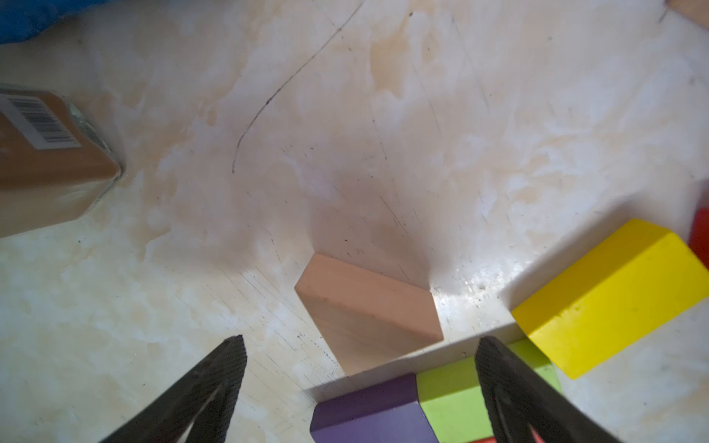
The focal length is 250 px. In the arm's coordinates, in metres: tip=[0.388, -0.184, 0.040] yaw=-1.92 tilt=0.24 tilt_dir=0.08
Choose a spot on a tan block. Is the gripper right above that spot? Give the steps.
Tan block: pixel (368, 310)
Going straight down, the gripper lands at: (356, 351)
Gap right in the image ≈ 0.004 m
Gap up in the image ≈ 0.015 m
Image right, in the arm's axes = (cos(yaw), sin(yaw)) = (cos(-1.92), sin(-1.92)) = (-0.342, -0.940)
Image up, in the arm's axes = (-sin(yaw), cos(yaw)) = (0.940, -0.342)
Move = gap right * image right + gap up * image up = 0.004 * (-0.342, -0.940) + 0.015 * (0.940, -0.342) = (0.013, -0.009) m
Goal = tip + move = (0.388, -0.184) + (0.013, -0.009) = (0.401, -0.193) m
Length of the move = sqrt(0.013^2 + (-0.009)^2) = 0.016 m
Lined up (within 0.02 m)? 0.016 < 0.02, so yes
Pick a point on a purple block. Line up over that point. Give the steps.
Purple block: pixel (368, 414)
Going straight down, the gripper lands at: (356, 351)
Gap right in the image ≈ 0.004 m
Gap up in the image ≈ -0.050 m
Image right, in the arm's axes = (cos(yaw), sin(yaw)) = (cos(-1.92), sin(-1.92)) = (-0.342, -0.940)
Image up, in the arm's axes = (-sin(yaw), cos(yaw)) = (0.940, -0.342)
Move = gap right * image right + gap up * image up = 0.004 * (-0.342, -0.940) + (-0.050) * (0.940, -0.342) = (-0.048, 0.013) m
Goal = tip + move = (0.388, -0.184) + (-0.048, 0.013) = (0.340, -0.171) m
Length of the move = sqrt((-0.048)^2 + 0.013^2) = 0.050 m
Lined up to begin with (within 0.02 m)? 0.050 >= 0.02, so no
